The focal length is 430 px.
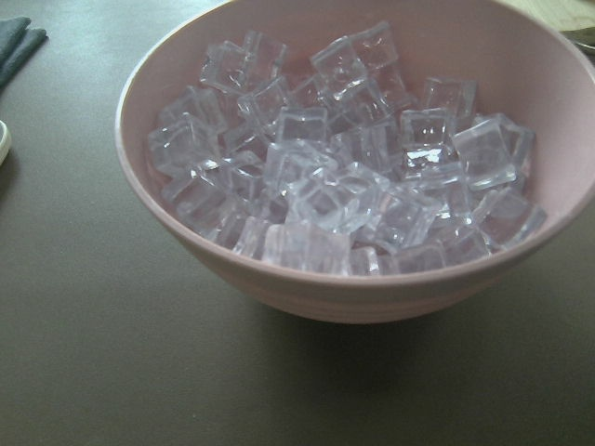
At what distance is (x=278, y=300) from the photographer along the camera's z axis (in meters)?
0.155

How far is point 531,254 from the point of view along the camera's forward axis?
135 mm

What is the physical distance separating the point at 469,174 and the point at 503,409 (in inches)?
4.18

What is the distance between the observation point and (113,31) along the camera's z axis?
0.415 m

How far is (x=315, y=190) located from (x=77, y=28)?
14.62 inches

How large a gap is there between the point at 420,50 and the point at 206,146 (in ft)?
0.470

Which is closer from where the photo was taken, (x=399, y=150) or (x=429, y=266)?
(x=429, y=266)

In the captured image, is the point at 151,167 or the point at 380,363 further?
the point at 380,363

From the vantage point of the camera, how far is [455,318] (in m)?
0.220

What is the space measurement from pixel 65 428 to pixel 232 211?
0.420 ft

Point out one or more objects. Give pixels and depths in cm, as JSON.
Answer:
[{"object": "bowl", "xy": [372, 297], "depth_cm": 13.2}]

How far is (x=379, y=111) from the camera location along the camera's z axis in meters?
0.243

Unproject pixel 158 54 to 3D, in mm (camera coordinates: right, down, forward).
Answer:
(-66, -81, 203)

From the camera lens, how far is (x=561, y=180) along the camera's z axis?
0.179 m

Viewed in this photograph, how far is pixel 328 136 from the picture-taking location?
0.755ft

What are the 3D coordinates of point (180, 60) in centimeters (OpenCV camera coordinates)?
(-5.8, -8.2, 21.5)

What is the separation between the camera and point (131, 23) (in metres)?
0.422

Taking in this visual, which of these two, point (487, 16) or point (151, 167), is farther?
point (487, 16)
